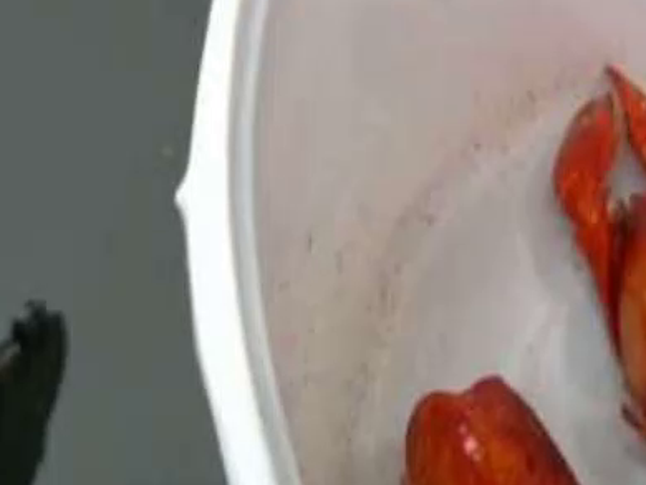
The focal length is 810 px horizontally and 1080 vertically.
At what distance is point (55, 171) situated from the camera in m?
0.211

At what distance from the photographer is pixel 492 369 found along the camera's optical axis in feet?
0.615

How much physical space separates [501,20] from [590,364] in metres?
0.065

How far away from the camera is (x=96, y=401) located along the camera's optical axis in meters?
0.182

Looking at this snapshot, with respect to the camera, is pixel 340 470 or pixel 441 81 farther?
pixel 441 81

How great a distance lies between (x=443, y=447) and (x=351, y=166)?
5.4cm

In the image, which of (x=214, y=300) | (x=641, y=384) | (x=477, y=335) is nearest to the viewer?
(x=214, y=300)

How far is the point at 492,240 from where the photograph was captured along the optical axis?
20.4cm

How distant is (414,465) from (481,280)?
5.8 centimetres

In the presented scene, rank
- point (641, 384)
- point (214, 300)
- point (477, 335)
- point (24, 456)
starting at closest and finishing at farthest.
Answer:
point (214, 300)
point (24, 456)
point (641, 384)
point (477, 335)

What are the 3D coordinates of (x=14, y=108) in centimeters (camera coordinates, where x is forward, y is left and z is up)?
(22.0, 8.4, 2.7)

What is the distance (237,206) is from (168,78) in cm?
13.9

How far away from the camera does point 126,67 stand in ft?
0.748

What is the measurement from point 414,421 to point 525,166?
8.1cm

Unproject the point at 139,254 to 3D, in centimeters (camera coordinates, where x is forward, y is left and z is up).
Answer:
(20.0, 4.6, -0.3)

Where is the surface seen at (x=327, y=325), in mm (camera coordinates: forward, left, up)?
(179, -1, -14)

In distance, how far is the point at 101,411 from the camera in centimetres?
18.0

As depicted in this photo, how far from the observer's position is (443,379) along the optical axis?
0.186m

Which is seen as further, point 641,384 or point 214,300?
point 641,384

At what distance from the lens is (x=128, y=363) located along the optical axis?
0.611ft

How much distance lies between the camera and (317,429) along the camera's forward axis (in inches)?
6.78

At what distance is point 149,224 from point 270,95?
9.2 centimetres

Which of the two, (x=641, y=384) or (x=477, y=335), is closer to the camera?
(x=641, y=384)
